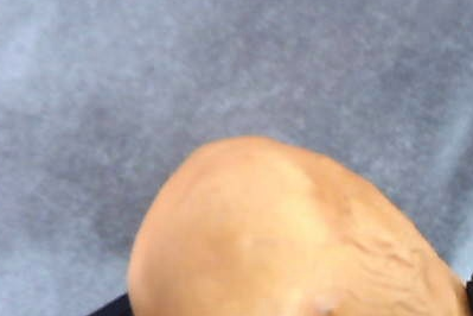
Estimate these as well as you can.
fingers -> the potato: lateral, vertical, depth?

0.5 cm left, then 2.0 cm up, then 3.0 cm back.

